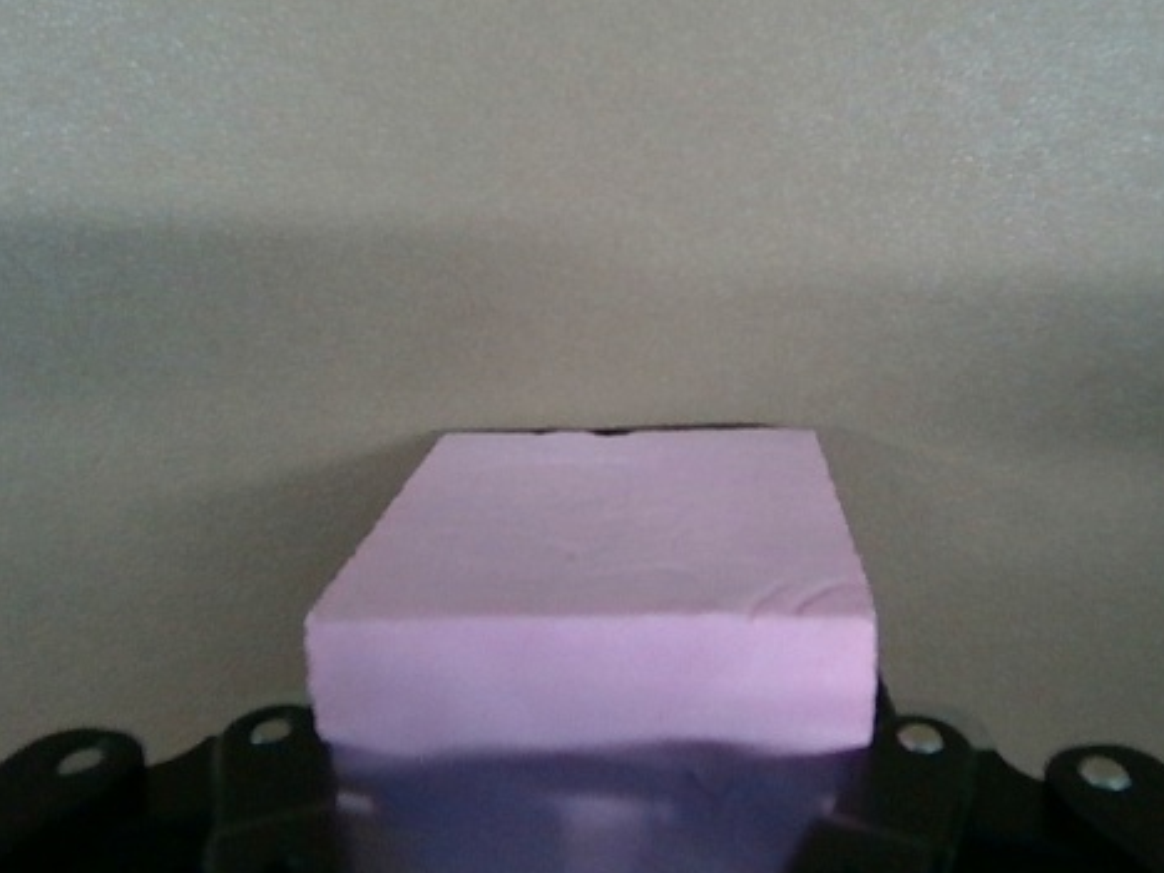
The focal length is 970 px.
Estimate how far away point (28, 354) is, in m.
0.157
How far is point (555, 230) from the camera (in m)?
0.161
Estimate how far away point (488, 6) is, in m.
0.156
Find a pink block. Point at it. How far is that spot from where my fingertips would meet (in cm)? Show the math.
Where the fingertips would meet: pixel (621, 671), depth ≈ 16.4 cm
Pink block: pixel (600, 583), depth ≈ 11.4 cm
Ahead = object depth - fingertip depth = 11.4 - 16.4 = -5.0 cm
Right of the fingertips ≈ 0.1 cm
Down from the fingertips ≈ -3.0 cm
Distance = sqrt(ahead^2 + right^2 + down^2) = sqrt((-5.0)^2 + 0.1^2 + (-3.0)^2) = 5.8 cm
